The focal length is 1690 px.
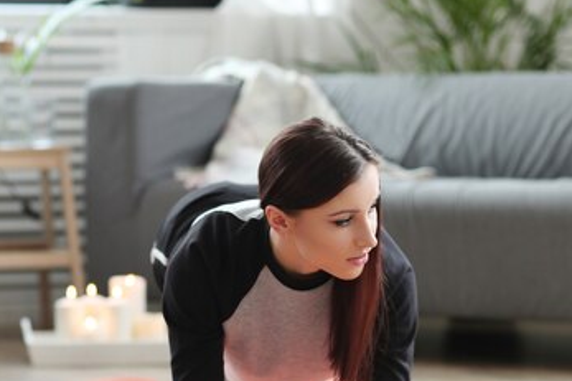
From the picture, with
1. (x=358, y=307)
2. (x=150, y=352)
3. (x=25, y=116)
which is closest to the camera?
(x=358, y=307)

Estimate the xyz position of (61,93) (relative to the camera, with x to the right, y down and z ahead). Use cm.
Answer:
(-65, -28, 492)

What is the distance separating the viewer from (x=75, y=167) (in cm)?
492

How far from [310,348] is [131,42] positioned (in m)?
2.67

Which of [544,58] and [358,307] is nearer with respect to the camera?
[358,307]

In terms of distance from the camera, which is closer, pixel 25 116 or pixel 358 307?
pixel 358 307

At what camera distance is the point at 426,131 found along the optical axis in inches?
174

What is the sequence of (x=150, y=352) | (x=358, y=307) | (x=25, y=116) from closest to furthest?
1. (x=358, y=307)
2. (x=150, y=352)
3. (x=25, y=116)

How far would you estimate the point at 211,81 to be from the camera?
437 cm

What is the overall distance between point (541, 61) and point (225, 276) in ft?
8.92

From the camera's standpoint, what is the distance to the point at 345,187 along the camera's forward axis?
2.15 meters

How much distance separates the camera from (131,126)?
424 centimetres

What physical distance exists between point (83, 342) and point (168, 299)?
1.56 m

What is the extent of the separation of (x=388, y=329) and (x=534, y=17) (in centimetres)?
260

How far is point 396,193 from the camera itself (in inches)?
152

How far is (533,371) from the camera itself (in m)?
3.74

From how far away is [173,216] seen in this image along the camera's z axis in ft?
8.50

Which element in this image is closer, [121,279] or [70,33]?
[121,279]

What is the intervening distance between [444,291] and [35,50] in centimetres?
145

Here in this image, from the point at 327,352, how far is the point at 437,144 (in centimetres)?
204

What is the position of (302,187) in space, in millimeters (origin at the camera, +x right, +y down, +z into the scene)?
(21, -4, 2163)

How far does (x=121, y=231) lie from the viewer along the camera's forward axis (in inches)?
168

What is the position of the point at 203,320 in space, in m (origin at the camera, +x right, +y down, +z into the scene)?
(-0.11, 0.18, 2.30)
